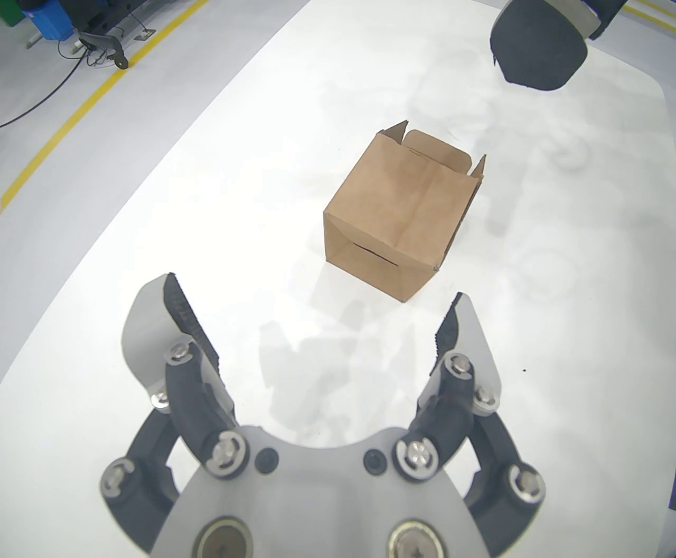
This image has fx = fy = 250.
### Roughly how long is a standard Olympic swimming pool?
50 metres.

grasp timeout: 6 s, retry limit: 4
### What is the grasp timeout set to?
6 seconds.

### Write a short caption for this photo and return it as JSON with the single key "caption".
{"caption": "An open gripper facing a brown cardboard box on a white surface"}

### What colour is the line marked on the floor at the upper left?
Yellow.

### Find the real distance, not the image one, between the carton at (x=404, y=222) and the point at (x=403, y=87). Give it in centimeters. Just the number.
27.0

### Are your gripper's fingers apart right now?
Yes, the gripper's fingers are spread apart.

